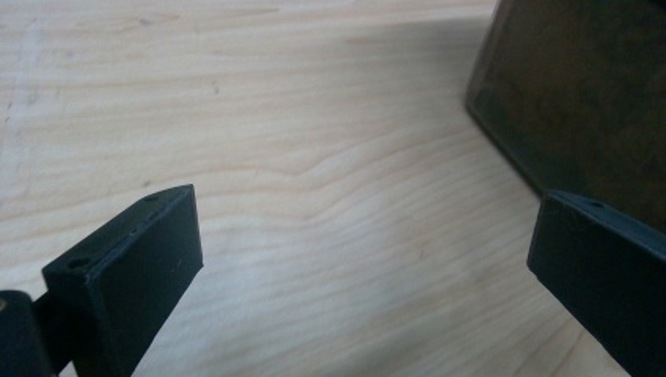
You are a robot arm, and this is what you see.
point (110, 231)-to-point (206, 263) depth gap (metres) ... 0.064
point (387, 121) camera range (metres) ... 0.194
camera-to-point (110, 247) distance (metres) ... 0.061
farther one between point (616, 277) and point (327, 32) ... point (327, 32)
lens-to-point (332, 302) distance (metres) ... 0.127
distance point (327, 32) to point (110, 247) (metres) ... 0.229
